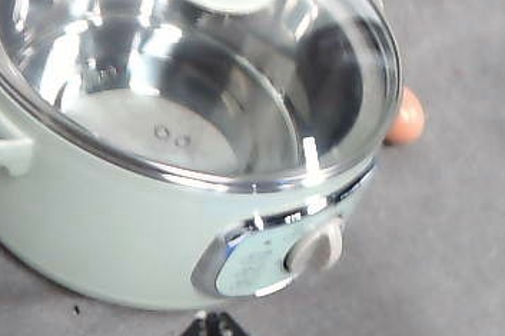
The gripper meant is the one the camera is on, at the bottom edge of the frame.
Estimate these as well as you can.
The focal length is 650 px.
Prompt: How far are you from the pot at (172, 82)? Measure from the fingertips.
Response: Roughly 35.7 cm

